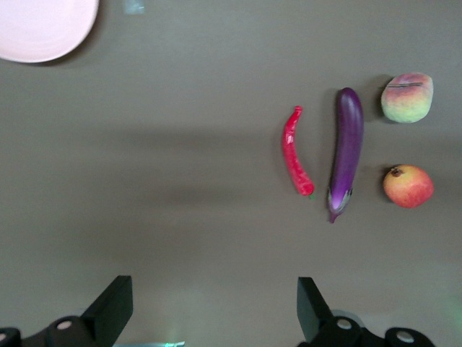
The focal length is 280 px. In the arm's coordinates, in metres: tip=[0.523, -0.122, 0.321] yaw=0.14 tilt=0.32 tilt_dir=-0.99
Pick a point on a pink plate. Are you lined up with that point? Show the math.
Pink plate: pixel (40, 27)
Spot straight below the gripper: (199, 143)
Offset right in the picture ≈ -0.203 m
Offset up in the picture ≈ 0.172 m
Picture right, in the arm's axes = (cos(yaw), sin(yaw)) = (cos(0.14), sin(0.14)) = (0.990, 0.140)
Picture up, in the arm's axes = (-sin(yaw), cos(yaw)) = (-0.140, 0.990)
Move = offset right × picture right + offset up × picture up = -0.203 × (0.990, 0.140) + 0.172 × (-0.140, 0.990) = (-0.225, 0.142) m
New position = tip + move = (0.523, -0.122) + (-0.225, 0.142) = (0.298, 0.020) m
Length of the move = √((-0.225)² + 0.142²) = 0.266 m
Lined up (within 0.02 m)? 0.266 ≥ 0.02, so no
